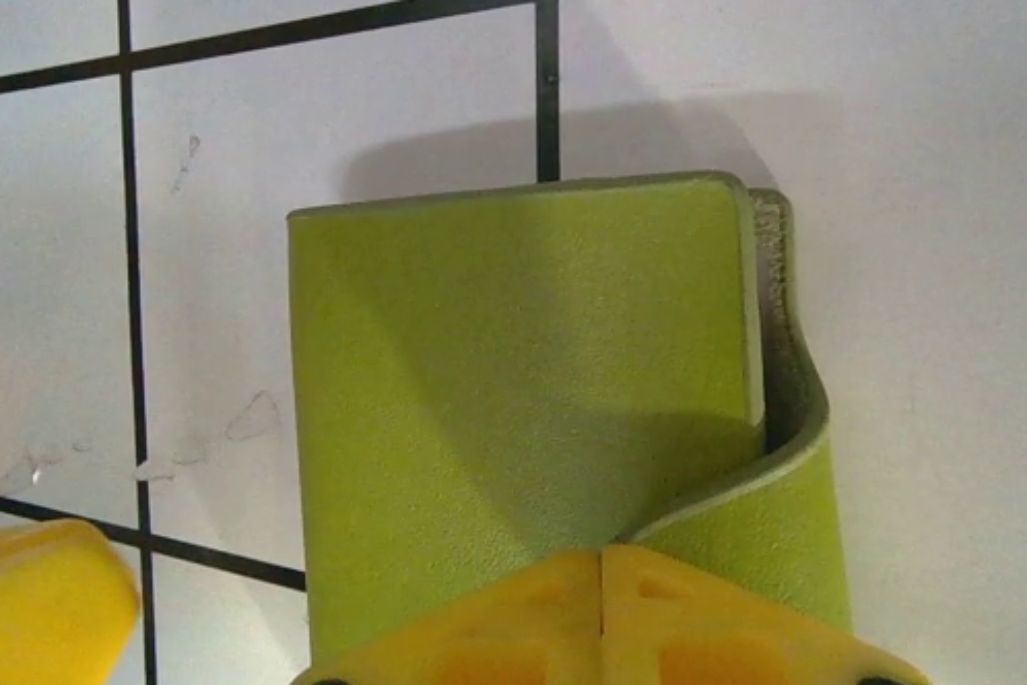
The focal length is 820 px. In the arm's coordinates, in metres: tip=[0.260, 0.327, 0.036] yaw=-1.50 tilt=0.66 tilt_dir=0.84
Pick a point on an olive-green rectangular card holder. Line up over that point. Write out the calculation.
Olive-green rectangular card holder: pixel (520, 360)
Where the gripper would land: (682, 536)
Gap right in the image: about -0.015 m
Gap up in the image: about 0.025 m
Image right, in the arm's axes = (cos(yaw), sin(yaw)) = (cos(-1.50), sin(-1.50)) = (0.071, -0.997)
Image up, in the arm's axes = (-sin(yaw), cos(yaw)) = (0.997, 0.071)
Move = gap right * image right + gap up * image up = -0.015 * (0.071, -0.997) + 0.025 * (0.997, 0.071) = (0.024, 0.017) m
New position = tip + move = (0.260, 0.327) + (0.024, 0.017) = (0.284, 0.344) m
Distance to move = sqrt(0.024^2 + 0.017^2) = 0.029 m
Lined up before moving (within 0.02 m)? 0.029 >= 0.02, so no
